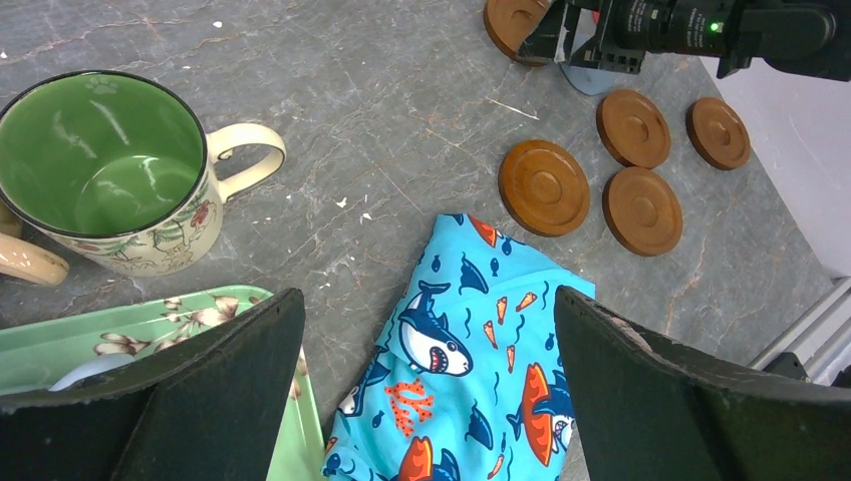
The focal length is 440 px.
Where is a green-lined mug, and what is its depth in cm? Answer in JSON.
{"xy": [110, 182], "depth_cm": 31.6}
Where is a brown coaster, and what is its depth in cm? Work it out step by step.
Location: (545, 190)
Endpoints: (521, 144), (566, 232)
Apparent span = sqrt((566 - 521)**2 + (232 - 144)**2) = 99 px
Physical span ~ 10.7 cm
Depth = focal length * physical span / apparent span = 440 * 10.7 / 99 = 47.6 cm
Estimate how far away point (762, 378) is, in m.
0.073
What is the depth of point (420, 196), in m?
0.420
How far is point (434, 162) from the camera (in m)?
0.436
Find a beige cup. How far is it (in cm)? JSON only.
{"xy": [27, 263], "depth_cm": 24.4}
